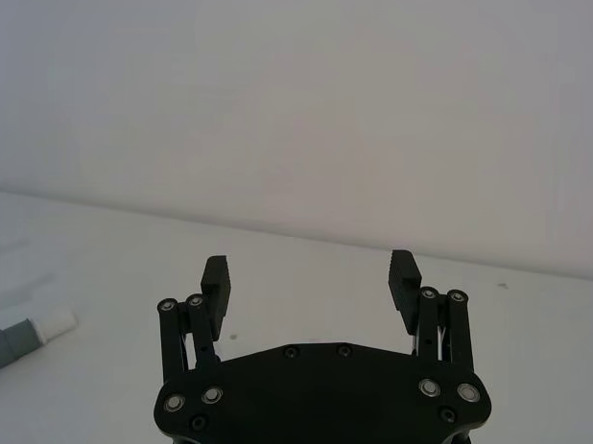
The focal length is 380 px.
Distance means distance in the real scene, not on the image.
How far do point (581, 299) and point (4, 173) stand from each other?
0.821 metres

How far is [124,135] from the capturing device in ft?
1.721

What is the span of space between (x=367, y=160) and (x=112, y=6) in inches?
14.08

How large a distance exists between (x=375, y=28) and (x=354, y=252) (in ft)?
0.781

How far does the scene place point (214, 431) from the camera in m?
0.094

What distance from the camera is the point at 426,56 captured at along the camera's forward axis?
14.94 inches

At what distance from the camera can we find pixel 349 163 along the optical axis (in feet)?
1.490

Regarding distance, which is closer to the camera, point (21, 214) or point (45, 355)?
point (45, 355)

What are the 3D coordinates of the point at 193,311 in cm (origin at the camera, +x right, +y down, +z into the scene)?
(-4.0, 3.5, 14.6)

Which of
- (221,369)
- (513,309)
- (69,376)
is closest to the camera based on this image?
(221,369)

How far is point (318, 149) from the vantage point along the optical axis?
18.03 inches

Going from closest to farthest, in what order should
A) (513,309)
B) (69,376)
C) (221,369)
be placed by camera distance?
(221,369)
(69,376)
(513,309)

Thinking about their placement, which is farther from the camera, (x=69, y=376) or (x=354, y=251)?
(x=354, y=251)

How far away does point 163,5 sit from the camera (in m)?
0.434

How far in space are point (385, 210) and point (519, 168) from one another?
0.498 ft

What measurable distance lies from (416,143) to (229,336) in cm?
28.6

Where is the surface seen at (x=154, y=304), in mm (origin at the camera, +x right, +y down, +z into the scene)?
(-131, 76, 344)

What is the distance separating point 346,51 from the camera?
15.63 inches

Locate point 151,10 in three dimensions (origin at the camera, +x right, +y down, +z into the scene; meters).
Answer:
(-0.171, -0.251, 0.440)

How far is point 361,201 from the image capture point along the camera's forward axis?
1.541 feet

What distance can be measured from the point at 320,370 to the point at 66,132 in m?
0.582

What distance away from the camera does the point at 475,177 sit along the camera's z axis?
0.423m

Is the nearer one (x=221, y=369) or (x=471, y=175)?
(x=221, y=369)
